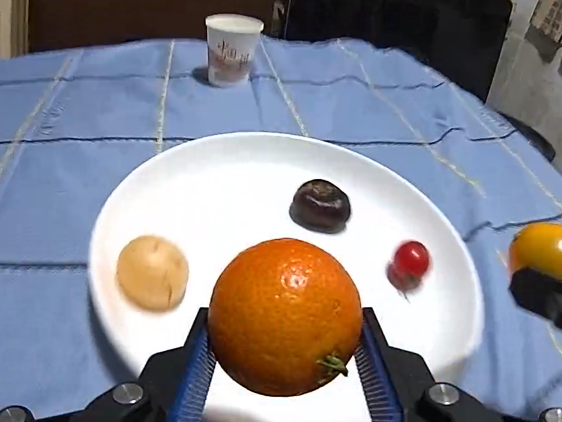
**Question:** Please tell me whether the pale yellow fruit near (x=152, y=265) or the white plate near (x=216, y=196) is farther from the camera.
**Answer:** the white plate

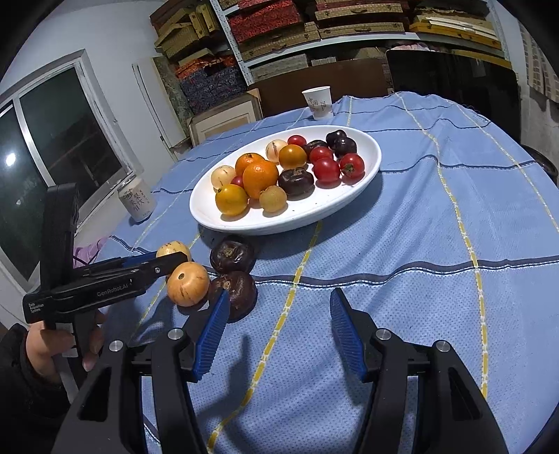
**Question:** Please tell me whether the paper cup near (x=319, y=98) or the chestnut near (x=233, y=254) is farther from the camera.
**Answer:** the paper cup

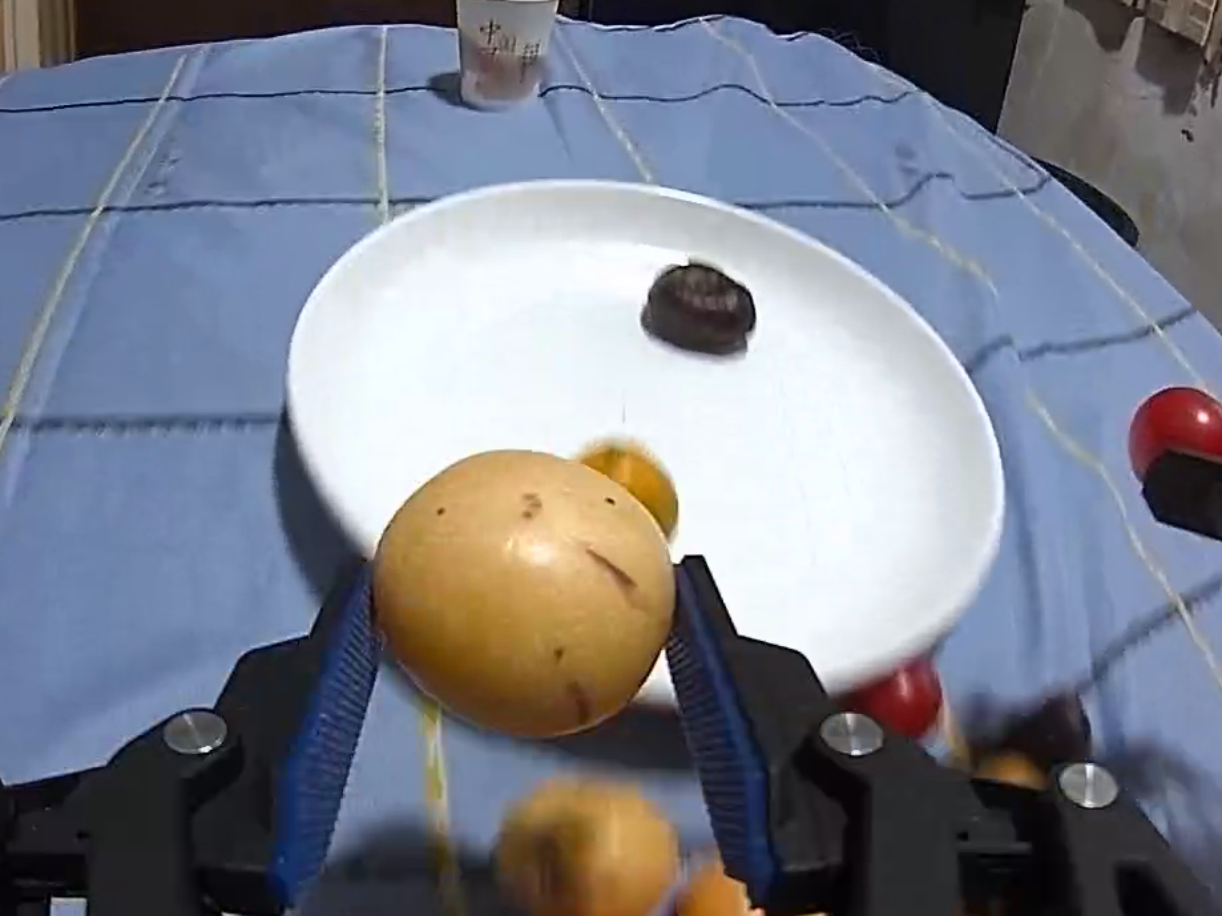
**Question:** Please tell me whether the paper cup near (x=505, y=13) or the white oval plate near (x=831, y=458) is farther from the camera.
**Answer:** the paper cup

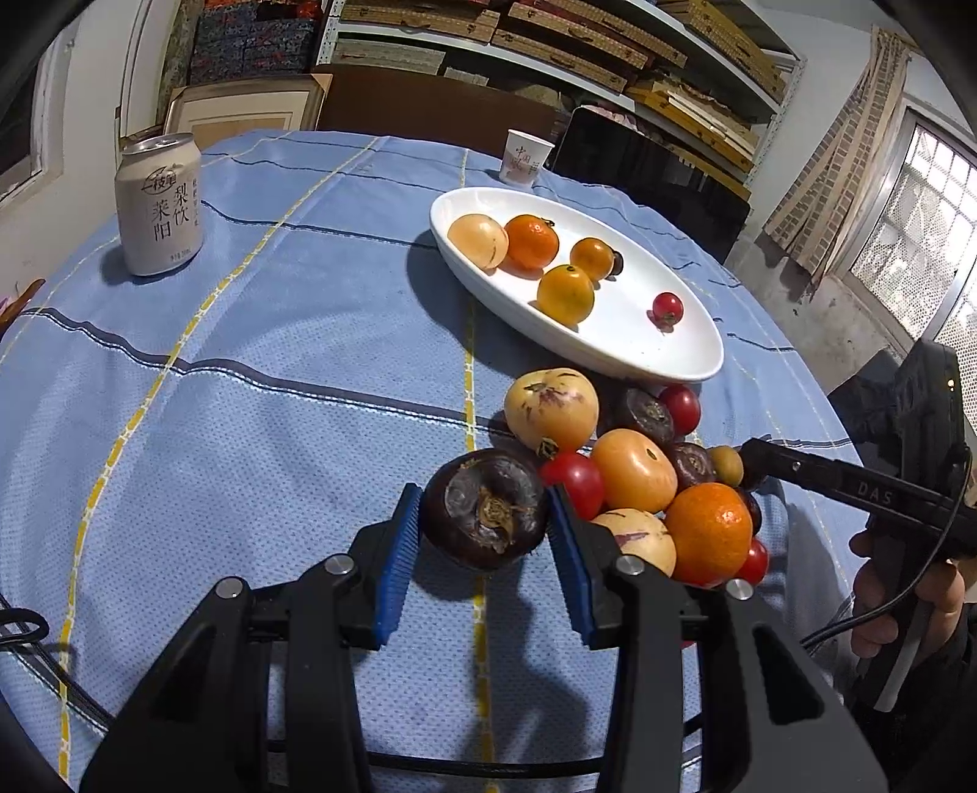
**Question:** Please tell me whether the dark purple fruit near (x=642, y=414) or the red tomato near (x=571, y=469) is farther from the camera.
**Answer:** the dark purple fruit

